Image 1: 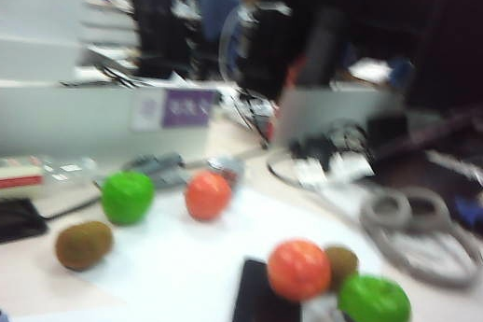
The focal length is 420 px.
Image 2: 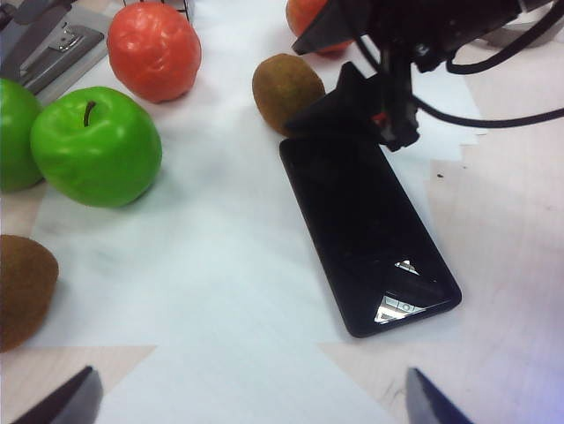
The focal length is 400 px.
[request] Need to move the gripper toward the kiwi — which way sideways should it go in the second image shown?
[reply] left
